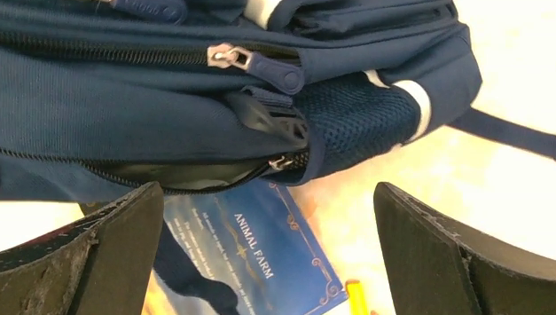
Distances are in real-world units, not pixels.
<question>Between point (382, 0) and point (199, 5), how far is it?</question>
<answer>around 5.0 inches</answer>
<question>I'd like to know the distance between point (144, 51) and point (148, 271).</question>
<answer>around 3.4 inches</answer>
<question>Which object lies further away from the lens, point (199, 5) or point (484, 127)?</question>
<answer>point (484, 127)</answer>
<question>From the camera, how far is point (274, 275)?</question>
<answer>around 12.2 inches</answer>
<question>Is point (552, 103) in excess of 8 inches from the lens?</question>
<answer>yes</answer>
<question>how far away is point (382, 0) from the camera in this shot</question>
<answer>around 9.5 inches</answer>
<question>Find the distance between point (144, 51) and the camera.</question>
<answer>around 6.1 inches</answer>
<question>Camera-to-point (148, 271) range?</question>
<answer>around 5.2 inches</answer>
